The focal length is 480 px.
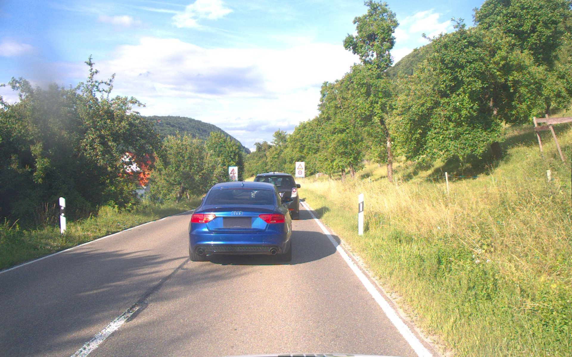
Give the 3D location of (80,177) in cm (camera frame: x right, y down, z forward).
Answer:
(-945, 9, 2160)

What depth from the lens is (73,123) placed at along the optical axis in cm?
2202

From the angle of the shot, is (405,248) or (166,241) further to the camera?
(166,241)

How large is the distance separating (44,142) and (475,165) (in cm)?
1919

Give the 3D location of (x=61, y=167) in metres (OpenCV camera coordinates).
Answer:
(-8.04, -0.28, 16.84)

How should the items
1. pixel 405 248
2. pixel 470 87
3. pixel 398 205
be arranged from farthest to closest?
pixel 470 87 > pixel 398 205 > pixel 405 248

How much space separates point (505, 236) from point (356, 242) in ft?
11.9

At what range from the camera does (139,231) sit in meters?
14.1

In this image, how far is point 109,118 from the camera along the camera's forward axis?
23.2 meters

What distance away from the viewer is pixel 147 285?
6.78 metres

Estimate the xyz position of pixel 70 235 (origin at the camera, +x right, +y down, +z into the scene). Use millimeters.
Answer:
(-5352, 1382, 11695)

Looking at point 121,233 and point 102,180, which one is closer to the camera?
point 121,233

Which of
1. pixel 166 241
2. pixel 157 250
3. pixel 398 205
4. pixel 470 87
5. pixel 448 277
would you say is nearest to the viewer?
pixel 448 277

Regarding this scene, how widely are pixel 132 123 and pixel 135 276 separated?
18.0 meters

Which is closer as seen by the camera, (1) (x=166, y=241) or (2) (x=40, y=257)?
(2) (x=40, y=257)

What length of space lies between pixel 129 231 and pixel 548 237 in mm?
11125

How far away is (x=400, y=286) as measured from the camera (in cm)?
669

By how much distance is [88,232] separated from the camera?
500 inches

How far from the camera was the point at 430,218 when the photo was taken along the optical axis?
1049 centimetres

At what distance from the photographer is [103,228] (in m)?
13.7

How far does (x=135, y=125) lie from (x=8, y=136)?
30.7 feet

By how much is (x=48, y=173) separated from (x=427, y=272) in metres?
13.3

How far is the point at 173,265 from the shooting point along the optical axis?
8.18 metres
